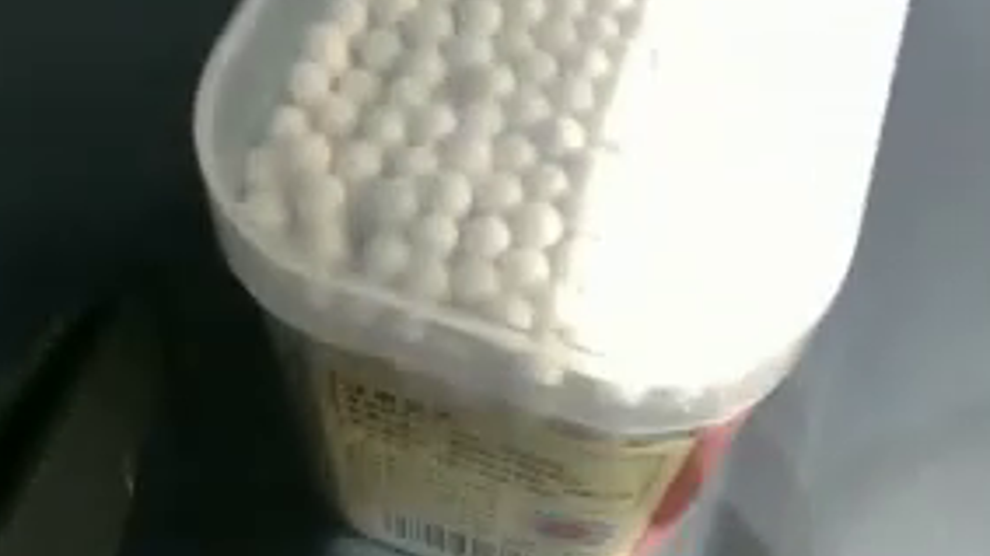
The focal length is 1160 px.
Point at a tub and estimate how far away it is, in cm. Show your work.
Pixel: (571, 82)
Opposite edges: (216, 46), (864, 208)
Apparent size = sqrt((864 - 216)**2 + (208 - 46)**2) = 668 px
Physical size ~ 6.5 cm
Distance from the camera = focal length * physical size / apparent size = 1160 * 6.5 / 668 = 11.3 cm
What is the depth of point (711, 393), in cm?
10.5
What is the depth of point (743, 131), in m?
0.117
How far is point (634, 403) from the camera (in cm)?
10.4
